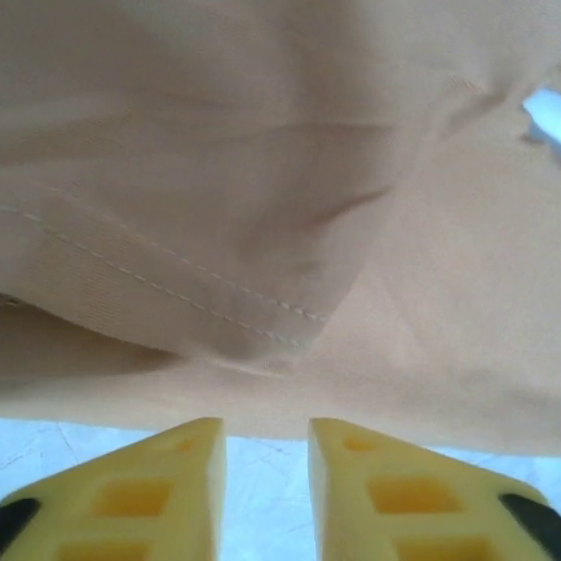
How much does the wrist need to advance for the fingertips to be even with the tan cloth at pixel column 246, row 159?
30 millimeters
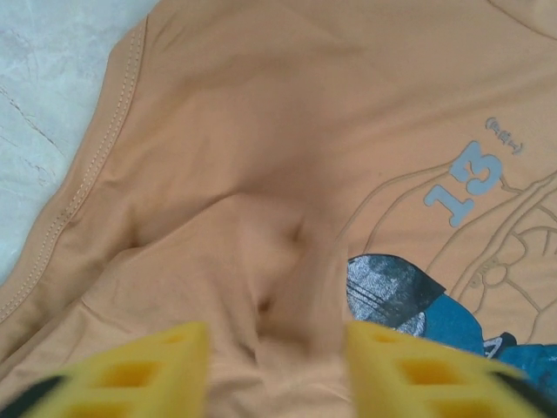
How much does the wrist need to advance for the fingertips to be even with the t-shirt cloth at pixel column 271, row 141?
105 millimeters
